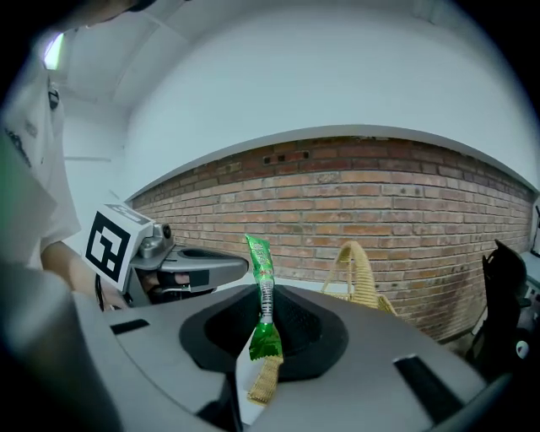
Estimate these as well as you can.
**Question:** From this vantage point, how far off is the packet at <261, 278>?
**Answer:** 10.8 cm

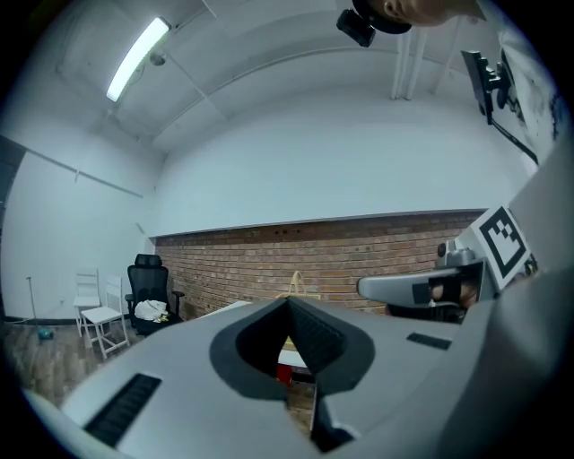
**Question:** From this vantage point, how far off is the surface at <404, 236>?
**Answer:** 85.9 cm

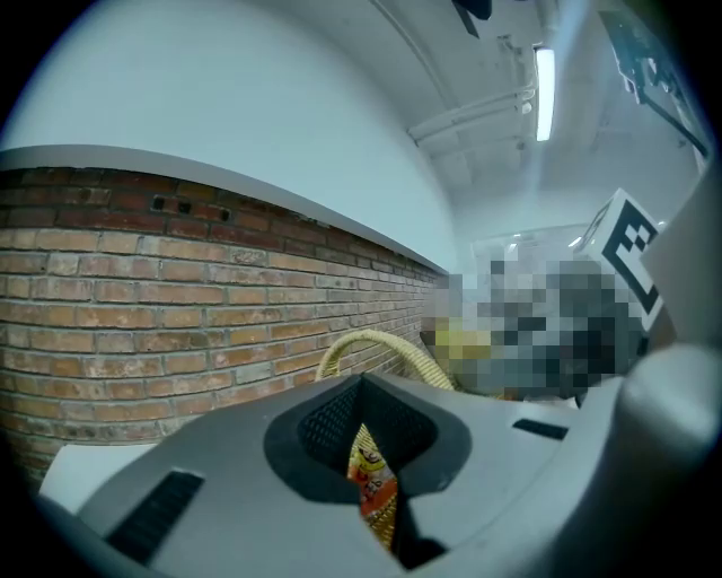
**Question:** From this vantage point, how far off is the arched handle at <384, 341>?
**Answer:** 13.2 cm

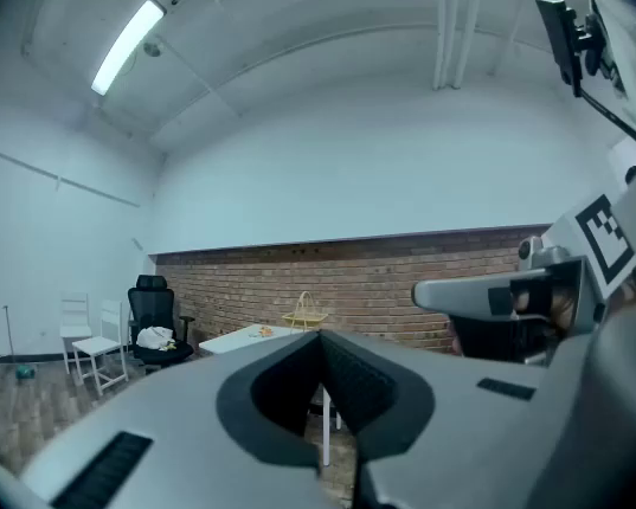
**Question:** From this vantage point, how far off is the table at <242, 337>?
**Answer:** 112.1 cm

